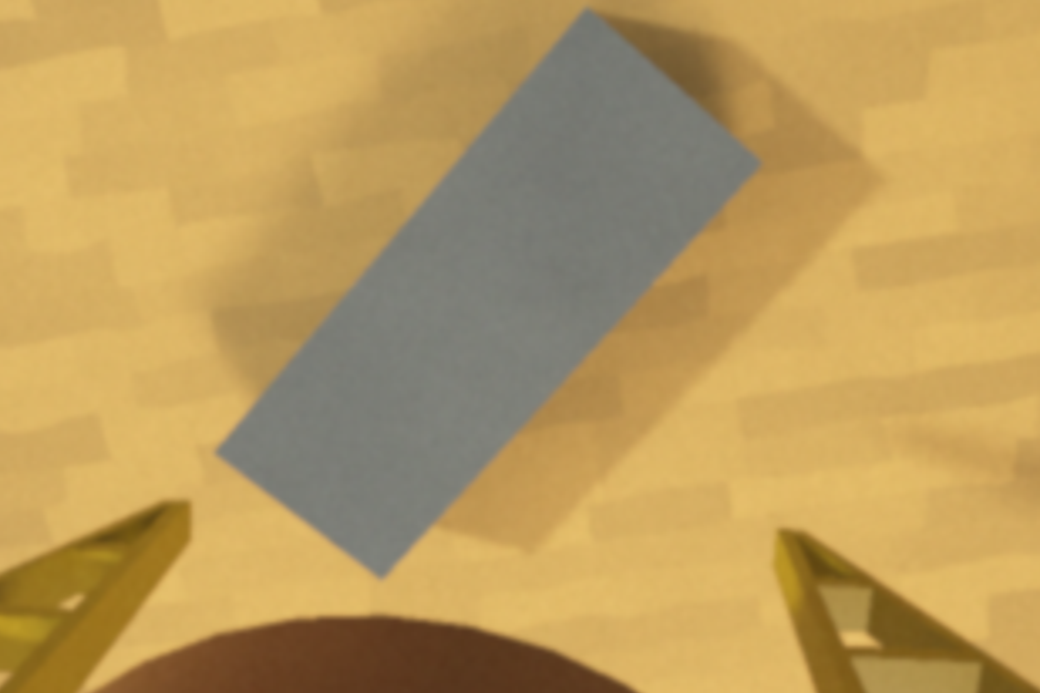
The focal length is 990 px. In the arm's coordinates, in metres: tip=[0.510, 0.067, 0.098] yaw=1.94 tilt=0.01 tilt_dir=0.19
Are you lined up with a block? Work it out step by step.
Block: at (489, 297)
Going straight down, the gripper lands at: (521, 343)
Error right in the picture ≈ -0.006 m
Error up in the picture ≈ 0.009 m
Picture right, in the arm's axes = (cos(yaw), sin(yaw)) = (cos(1.94), sin(1.94)) = (-0.361, 0.933)
Picture up, in the arm's axes = (-sin(yaw), cos(yaw)) = (-0.933, -0.361)
Move = error right × picture right + error up × picture up = -0.006 × (-0.361, 0.933) + 0.009 × (-0.933, -0.361) = (-0.006, -0.009) m
New position = tip + move = (0.510, 0.067) + (-0.006, -0.009) = (0.504, 0.058) m
Length of the move = √((-0.006)² + (-0.009)²) = 0.011 m
Lined up (within 0.02 m)? 0.011 < 0.02, so yes
